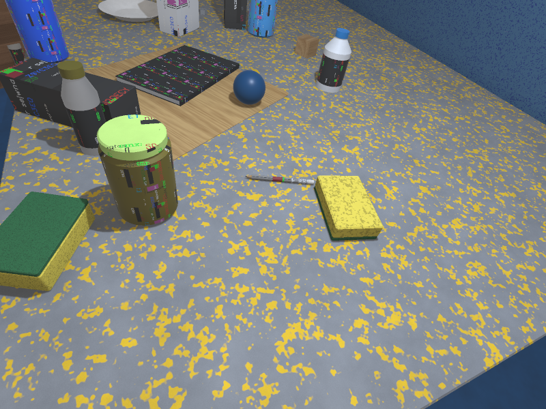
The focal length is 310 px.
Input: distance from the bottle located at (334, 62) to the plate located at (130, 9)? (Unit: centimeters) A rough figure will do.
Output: Looks like 70 cm.
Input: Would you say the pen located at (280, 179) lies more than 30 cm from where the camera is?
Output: yep
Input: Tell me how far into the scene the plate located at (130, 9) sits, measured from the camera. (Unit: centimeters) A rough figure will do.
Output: I'd say 98 cm.
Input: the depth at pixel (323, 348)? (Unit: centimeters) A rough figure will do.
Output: Approximately 34 cm.
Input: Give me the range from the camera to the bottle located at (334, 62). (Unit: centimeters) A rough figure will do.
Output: Approximately 73 cm.
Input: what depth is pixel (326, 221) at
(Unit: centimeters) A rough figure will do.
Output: It's roughly 47 cm from the lens.
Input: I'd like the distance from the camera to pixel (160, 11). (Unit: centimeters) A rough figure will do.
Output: Roughly 87 cm.
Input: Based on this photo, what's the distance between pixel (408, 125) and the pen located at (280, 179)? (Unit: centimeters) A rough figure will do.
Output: approx 39 cm
